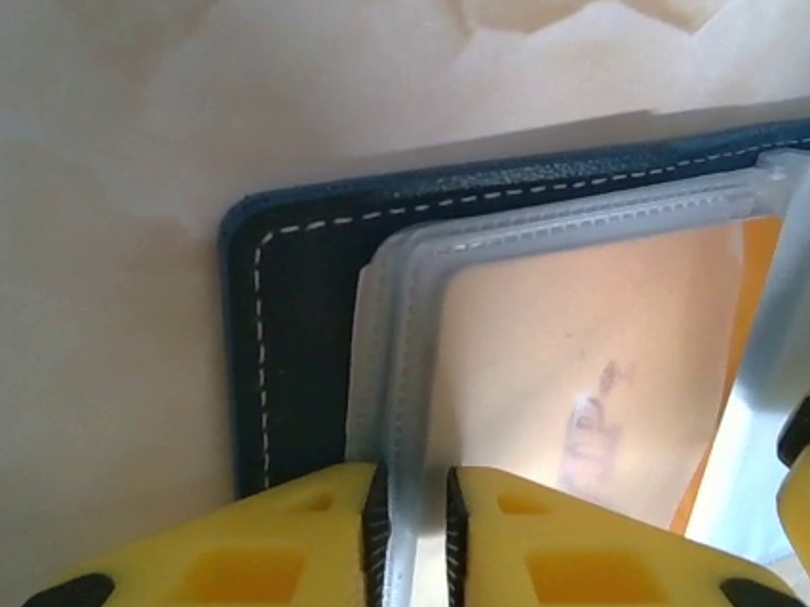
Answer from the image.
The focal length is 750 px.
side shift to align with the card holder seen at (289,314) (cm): left: 1.4
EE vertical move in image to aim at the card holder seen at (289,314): up
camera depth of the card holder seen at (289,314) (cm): 7.9
